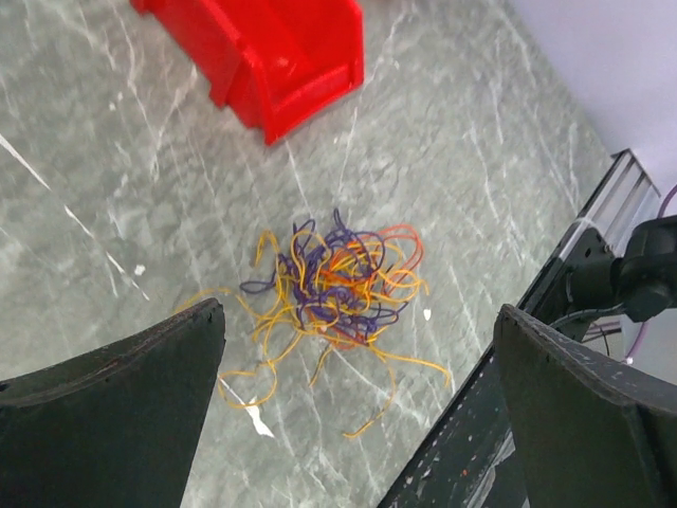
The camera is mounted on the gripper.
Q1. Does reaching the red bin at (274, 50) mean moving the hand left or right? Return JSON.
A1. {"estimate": "left"}

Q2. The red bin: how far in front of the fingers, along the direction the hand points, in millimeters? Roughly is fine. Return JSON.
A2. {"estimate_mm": 319}

